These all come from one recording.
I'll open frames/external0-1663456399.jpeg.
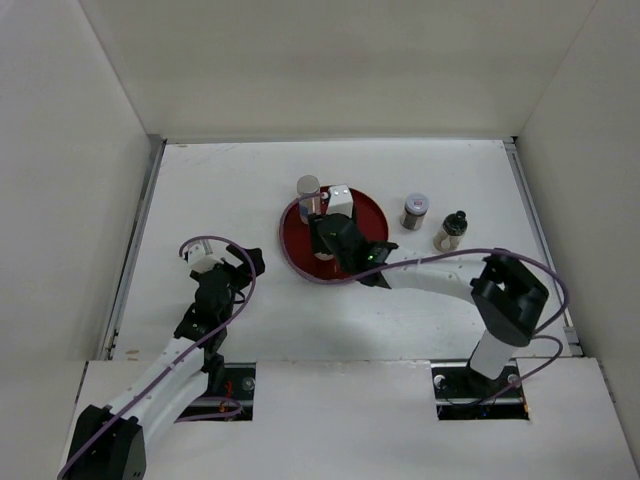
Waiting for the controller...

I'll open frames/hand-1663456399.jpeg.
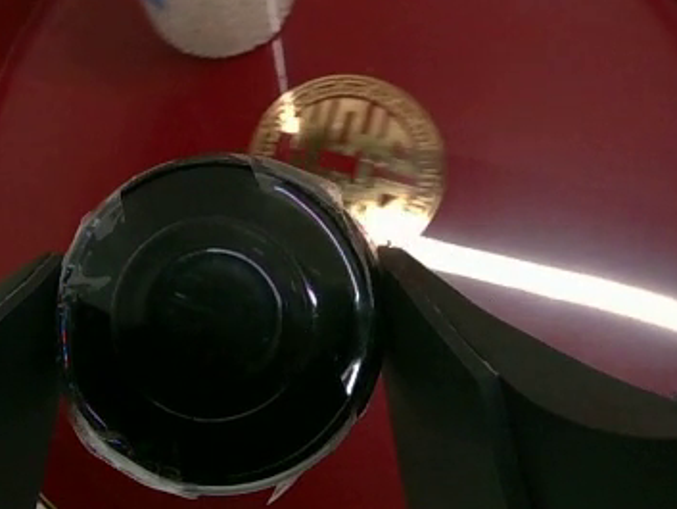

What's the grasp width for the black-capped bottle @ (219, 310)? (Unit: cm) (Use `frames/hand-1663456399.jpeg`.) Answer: 5.3cm
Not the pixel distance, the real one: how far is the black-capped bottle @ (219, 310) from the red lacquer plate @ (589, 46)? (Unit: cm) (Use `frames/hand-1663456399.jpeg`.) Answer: 21.7cm
